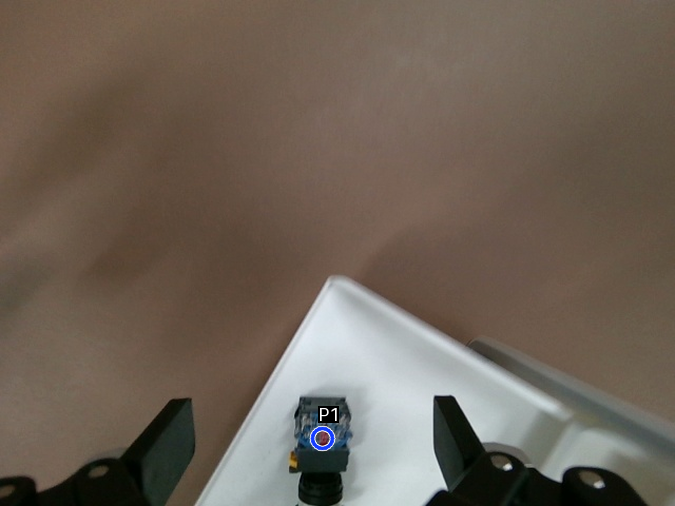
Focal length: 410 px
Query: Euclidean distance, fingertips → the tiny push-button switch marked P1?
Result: I'd put it at 10.8 cm.
